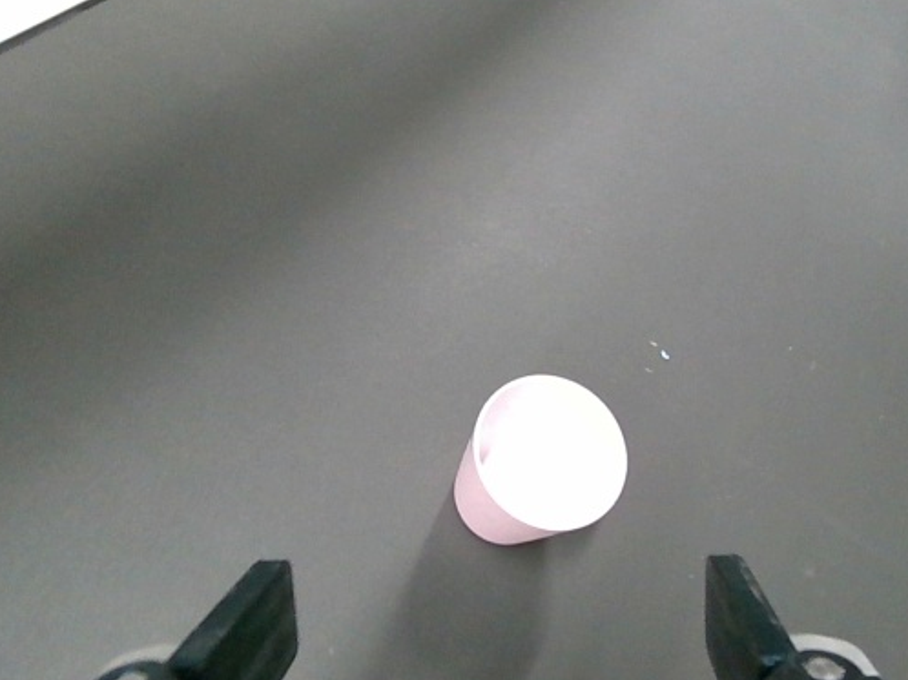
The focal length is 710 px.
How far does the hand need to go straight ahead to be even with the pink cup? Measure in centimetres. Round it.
20 cm.
